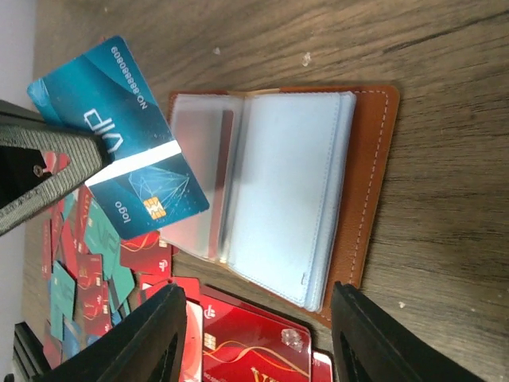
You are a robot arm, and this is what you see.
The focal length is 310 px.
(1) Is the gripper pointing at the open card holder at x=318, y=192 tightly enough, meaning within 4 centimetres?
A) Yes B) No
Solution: A
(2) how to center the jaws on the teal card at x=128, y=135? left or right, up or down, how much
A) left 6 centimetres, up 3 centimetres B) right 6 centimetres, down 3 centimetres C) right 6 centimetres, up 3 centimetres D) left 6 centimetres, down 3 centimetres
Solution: A
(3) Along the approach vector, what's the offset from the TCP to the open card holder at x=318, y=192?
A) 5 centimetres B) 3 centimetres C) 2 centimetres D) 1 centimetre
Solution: A
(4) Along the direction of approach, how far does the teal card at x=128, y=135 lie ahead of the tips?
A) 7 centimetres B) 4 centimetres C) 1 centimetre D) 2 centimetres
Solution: A
